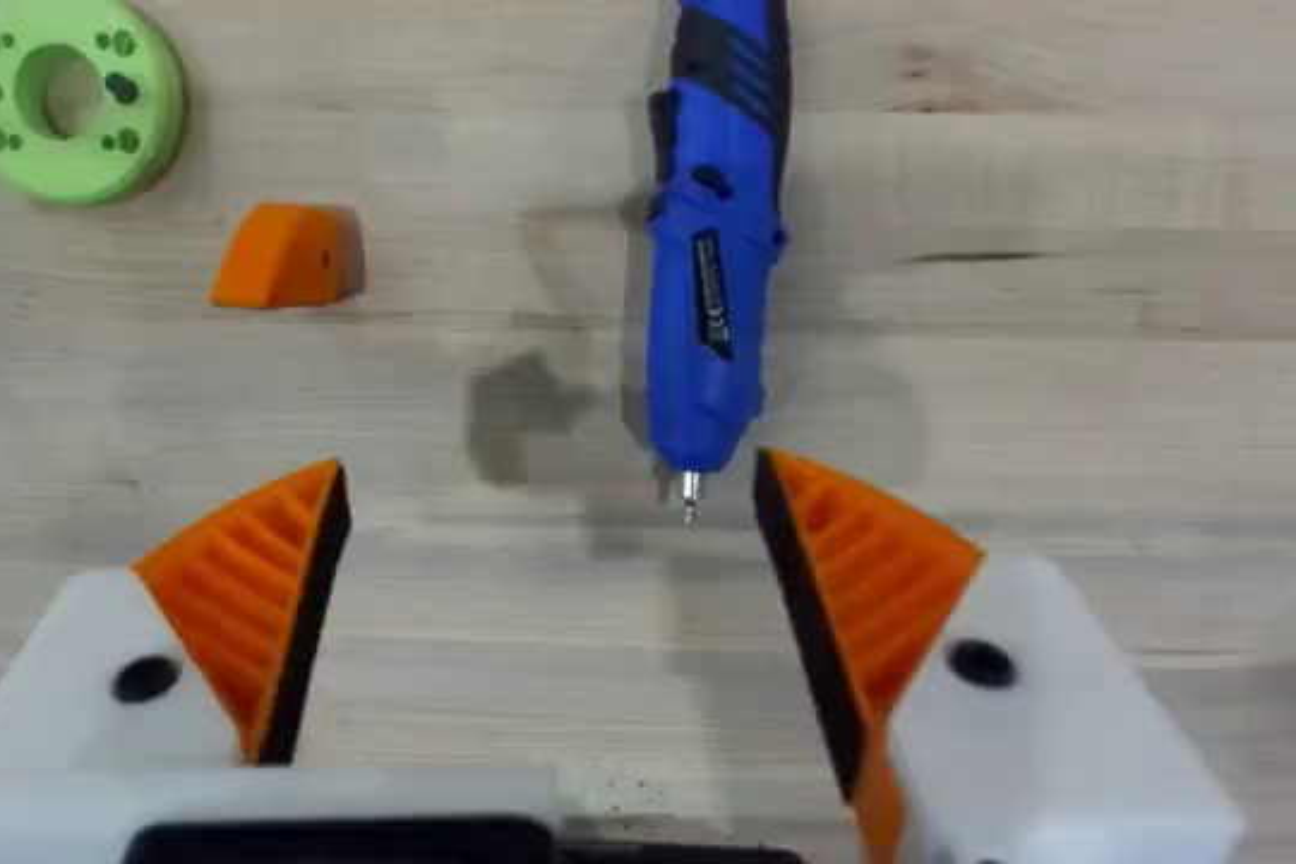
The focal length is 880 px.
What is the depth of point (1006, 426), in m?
0.380
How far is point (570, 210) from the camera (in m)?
0.375
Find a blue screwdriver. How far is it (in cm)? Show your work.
Pixel: (723, 109)
Edge pixels: (654, 261), (776, 261)
Size in the image = 776 - 654 = 122 px
True size ≈ 4.8 cm
Distance from the camera = focal length * true size / size in the image = 880 * 4.8 / 122 = 34.6 cm
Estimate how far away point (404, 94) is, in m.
0.371
